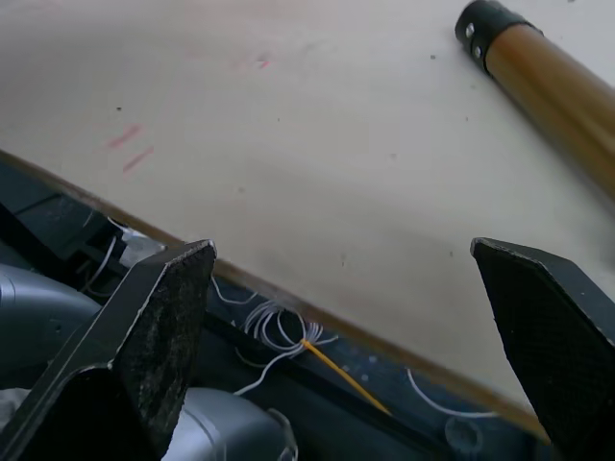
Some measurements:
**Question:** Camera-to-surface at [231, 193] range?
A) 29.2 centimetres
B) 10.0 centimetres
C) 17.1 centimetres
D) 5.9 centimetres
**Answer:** C

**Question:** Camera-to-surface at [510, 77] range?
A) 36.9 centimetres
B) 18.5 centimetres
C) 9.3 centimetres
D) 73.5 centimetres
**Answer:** B

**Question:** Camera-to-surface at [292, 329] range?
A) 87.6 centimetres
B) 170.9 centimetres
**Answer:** A

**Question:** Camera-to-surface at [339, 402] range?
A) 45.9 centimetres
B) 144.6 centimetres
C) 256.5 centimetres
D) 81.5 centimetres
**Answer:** D

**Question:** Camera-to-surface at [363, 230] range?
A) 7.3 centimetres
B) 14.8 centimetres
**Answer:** B

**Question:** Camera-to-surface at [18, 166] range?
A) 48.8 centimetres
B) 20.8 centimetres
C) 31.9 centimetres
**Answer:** B

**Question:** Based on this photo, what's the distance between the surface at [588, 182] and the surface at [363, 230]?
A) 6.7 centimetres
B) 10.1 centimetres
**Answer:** B

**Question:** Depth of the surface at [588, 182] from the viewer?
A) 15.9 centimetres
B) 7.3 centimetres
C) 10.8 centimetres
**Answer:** A

